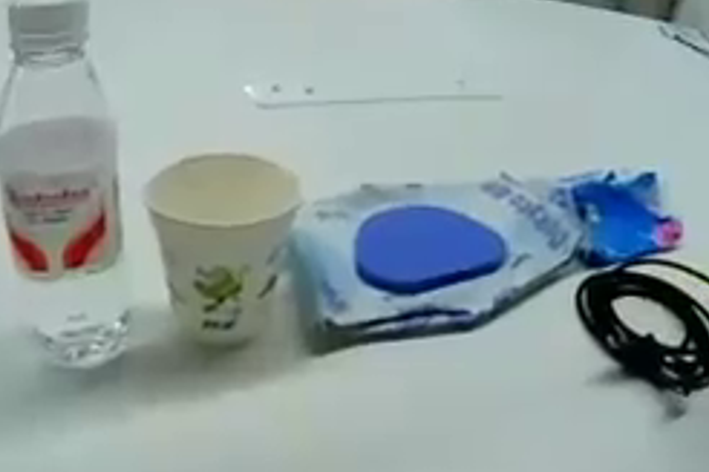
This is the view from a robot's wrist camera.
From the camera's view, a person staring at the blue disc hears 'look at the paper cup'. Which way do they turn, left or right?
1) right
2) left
2
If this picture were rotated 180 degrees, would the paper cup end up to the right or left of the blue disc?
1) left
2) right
2
